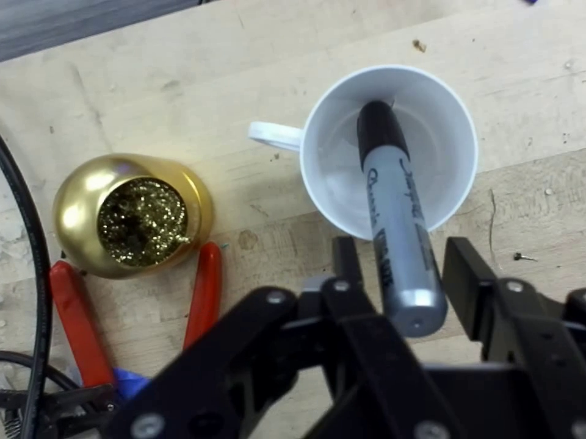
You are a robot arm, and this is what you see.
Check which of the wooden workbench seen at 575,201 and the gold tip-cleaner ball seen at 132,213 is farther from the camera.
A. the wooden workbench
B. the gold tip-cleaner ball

A.

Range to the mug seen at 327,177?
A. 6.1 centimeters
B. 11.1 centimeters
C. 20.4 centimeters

C.

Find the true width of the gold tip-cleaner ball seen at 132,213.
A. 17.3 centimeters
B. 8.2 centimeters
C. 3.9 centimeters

B.

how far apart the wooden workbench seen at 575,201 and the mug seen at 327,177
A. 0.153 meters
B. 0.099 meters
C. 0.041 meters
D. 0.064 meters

A.

